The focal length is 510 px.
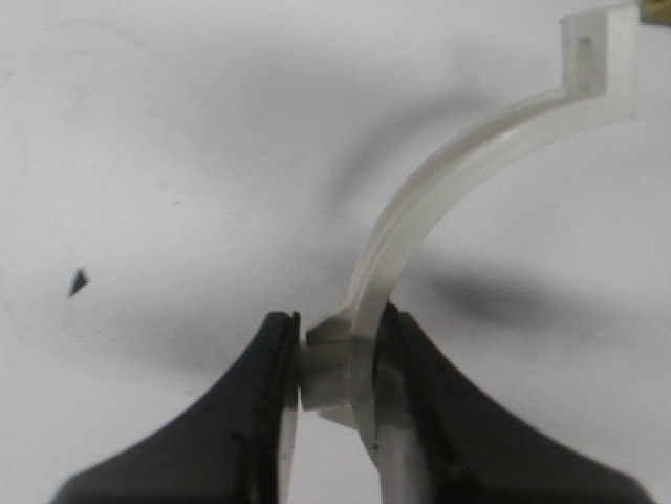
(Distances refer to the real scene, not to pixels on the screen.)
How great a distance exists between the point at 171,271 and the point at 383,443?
94 millimetres

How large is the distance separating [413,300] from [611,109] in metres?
0.097

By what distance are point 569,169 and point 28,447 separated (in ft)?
0.682

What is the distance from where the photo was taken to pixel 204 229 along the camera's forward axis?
0.169 meters

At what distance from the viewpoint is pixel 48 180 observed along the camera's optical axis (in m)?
0.162

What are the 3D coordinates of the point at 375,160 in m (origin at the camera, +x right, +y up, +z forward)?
(0.013, 0.023, 0.169)

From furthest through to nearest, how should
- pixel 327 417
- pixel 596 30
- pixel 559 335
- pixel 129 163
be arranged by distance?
pixel 559 335, pixel 129 163, pixel 327 417, pixel 596 30

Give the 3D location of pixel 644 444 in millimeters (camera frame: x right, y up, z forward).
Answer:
(118, -83, 199)

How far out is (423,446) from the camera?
0.073 meters

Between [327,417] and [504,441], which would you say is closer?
[504,441]

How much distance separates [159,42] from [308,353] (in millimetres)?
103

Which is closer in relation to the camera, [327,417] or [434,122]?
[327,417]

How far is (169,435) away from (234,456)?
1.2 cm

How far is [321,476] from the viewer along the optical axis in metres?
0.190

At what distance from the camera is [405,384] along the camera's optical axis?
0.090 meters

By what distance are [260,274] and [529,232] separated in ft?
0.308

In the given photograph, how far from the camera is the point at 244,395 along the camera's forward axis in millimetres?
83

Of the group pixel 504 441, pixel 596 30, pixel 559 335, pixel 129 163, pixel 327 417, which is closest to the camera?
pixel 504 441

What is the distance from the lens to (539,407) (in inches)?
7.57

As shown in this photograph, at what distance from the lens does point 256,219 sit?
170mm

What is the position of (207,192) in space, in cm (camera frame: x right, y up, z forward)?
(-4.2, 1.2, 16.7)

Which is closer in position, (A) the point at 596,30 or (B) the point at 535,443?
(B) the point at 535,443

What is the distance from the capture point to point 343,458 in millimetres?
189
